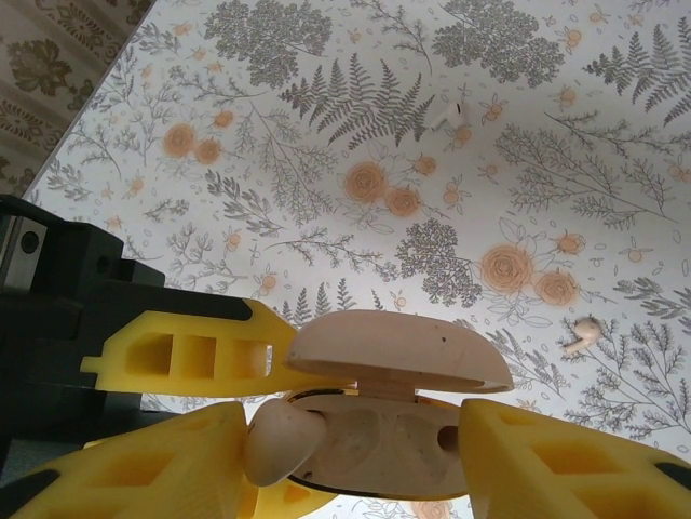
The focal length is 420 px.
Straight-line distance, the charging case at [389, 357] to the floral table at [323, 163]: 34 centimetres.
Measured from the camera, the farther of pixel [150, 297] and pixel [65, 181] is pixel [65, 181].
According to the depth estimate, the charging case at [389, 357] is 9 centimetres from the camera.
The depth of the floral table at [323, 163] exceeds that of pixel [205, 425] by 33 centimetres.
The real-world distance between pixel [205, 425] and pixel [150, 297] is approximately 4 centimetres.
